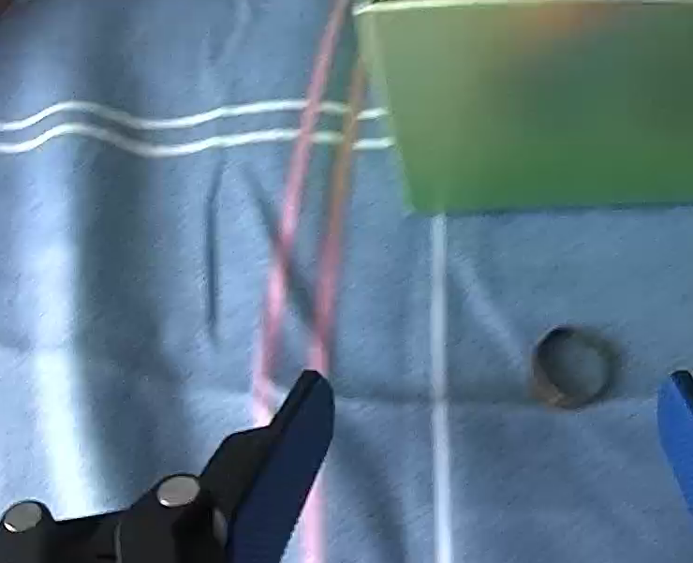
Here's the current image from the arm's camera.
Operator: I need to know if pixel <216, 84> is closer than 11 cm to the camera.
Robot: no
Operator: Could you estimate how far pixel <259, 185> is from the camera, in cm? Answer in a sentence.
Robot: The camera is 18.3 cm from pixel <259, 185>.
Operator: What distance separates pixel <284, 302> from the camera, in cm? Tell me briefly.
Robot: Close to 16.1 cm.
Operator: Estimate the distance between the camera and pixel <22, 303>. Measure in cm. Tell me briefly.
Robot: About 18.8 cm from the camera.
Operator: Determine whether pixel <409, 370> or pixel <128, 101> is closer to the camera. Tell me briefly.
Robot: Should be pixel <409, 370>.
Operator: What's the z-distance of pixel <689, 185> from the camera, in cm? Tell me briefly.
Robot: 13.4 cm, roughly.
